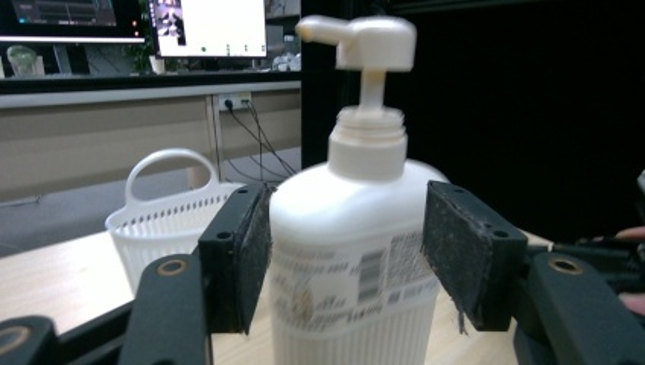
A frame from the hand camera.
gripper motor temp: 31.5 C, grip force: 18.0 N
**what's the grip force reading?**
18.0 N

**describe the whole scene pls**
Two black gripper jaws are on either side of a white pump bottle above a light wooden table. A white basket with a handle sits on the table to the left. Behind it are a desk with monitors, some loose cables and a dark area on the right.

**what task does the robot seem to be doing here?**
Gripping a pump bottle

**Tell me the distance between the camera and the bottle at (353, 251). [inches] No need to be exact. Answer in a sentence.**
In this image, the depth of the bottle at (353, 251) is roughly 6 inches.

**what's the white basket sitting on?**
A light wooden table

**Range to the spot at (113, 105), in inches? No need to be exact. Answer in a sentence.**
The camera is separated from the spot at (113, 105) by 55 inches.

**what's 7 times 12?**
84

